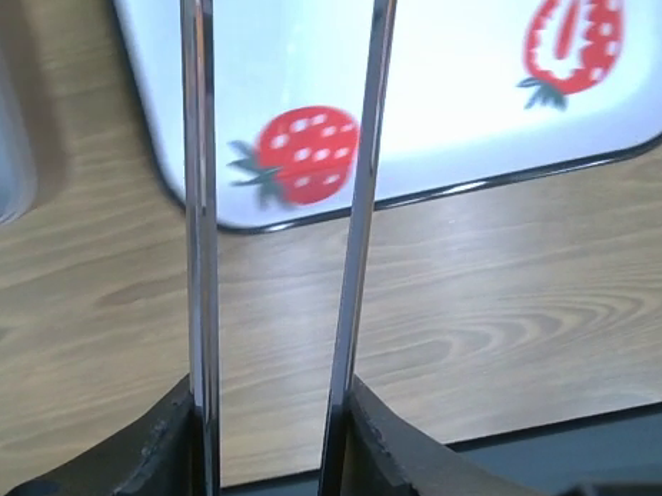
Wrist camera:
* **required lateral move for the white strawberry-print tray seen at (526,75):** Right.
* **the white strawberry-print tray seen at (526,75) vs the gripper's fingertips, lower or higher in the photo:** Higher.
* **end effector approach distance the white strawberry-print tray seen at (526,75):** 174mm.
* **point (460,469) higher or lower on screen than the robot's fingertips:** Lower.
